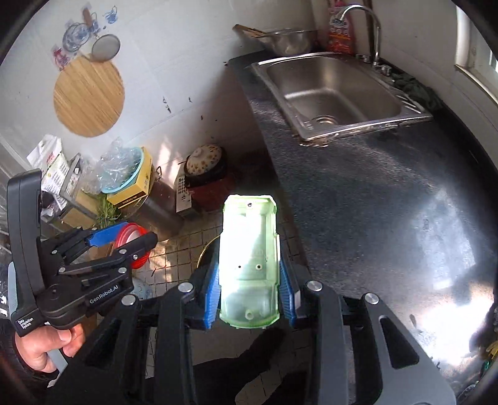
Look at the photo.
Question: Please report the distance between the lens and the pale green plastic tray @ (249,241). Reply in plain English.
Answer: From the lens, the pale green plastic tray @ (249,241) is about 0.11 m away.

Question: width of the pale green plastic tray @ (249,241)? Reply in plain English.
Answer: To fit around the pale green plastic tray @ (249,241), the fingers should spread 0.03 m.

